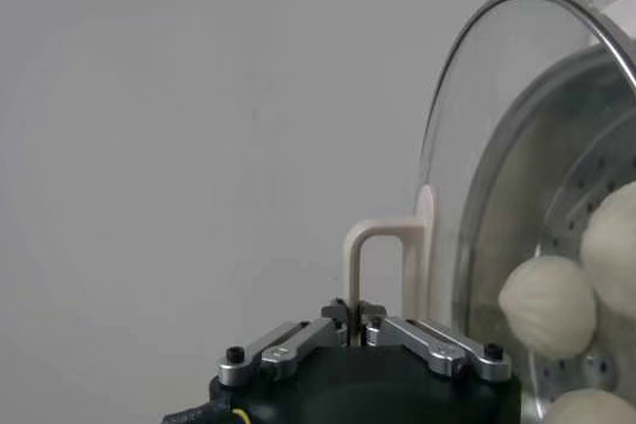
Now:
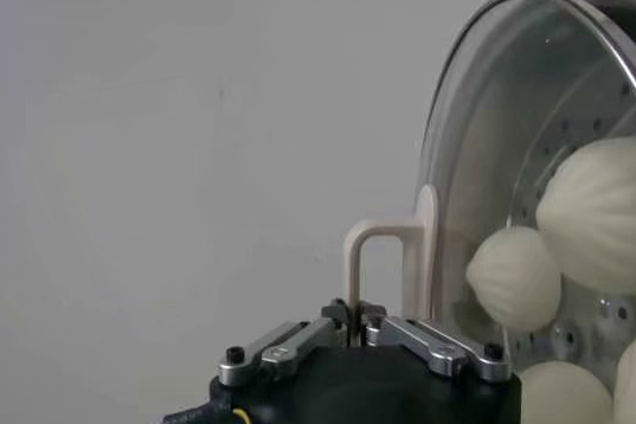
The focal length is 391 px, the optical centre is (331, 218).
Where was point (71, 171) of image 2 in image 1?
[103, 171]
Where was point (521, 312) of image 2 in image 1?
[554, 338]
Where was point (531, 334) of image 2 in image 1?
[561, 361]
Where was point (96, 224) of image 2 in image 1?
[122, 225]
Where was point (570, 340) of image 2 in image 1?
[603, 369]
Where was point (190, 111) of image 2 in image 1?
[223, 122]
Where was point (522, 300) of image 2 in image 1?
[556, 327]
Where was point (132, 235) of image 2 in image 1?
[156, 237]
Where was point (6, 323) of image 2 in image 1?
[25, 317]
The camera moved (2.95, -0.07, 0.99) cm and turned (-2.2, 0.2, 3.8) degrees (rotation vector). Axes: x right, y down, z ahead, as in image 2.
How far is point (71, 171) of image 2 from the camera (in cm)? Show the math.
In image 1: (103, 171)
Lens distortion: small
With the camera's turn undone = (103, 171) rotated by (2.2, -0.2, -3.8) degrees = (97, 171)
Disparity in x = 97 - 71 = 26 px
Pixels from centre = 97 - 331 = -234 px
Depth = (focal length * move right - pixels from centre * move ahead) / disparity = (391 * 2.95 - (-234) * 0.99) / 26 = (1153.45 - (-231.66)) / 26 = 1385.11 / 26 = 53.3 cm
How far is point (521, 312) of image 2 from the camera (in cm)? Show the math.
In image 1: (554, 338)
Lens distortion: small
With the camera's turn undone = (554, 338) rotated by (2.2, -0.2, -3.8) degrees = (557, 307)
Disparity in x = 557 - 521 = 36 px
Pixels from centre = 557 - 331 = 226 px
Depth = (focal length * move right - pixels from centre * move ahead) / disparity = (391 * 2.95 - 226 * 0.99) / 36 = (1153.45 - 223.74) / 36 = 929.71 / 36 = 25.8 cm
